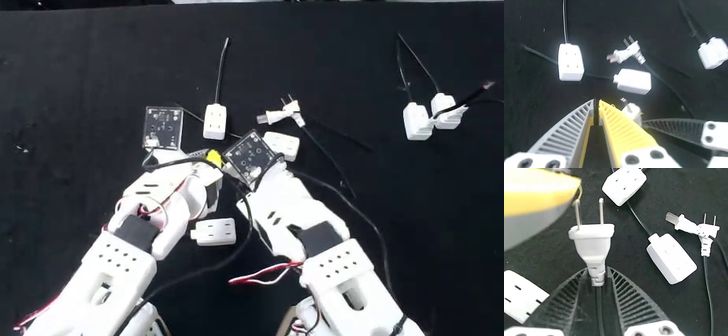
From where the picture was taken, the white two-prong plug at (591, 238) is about 10.3 cm away.
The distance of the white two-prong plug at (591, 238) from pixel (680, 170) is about 21.0 cm.
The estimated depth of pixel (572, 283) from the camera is 10.9 cm.
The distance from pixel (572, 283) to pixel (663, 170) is 20.9 cm.
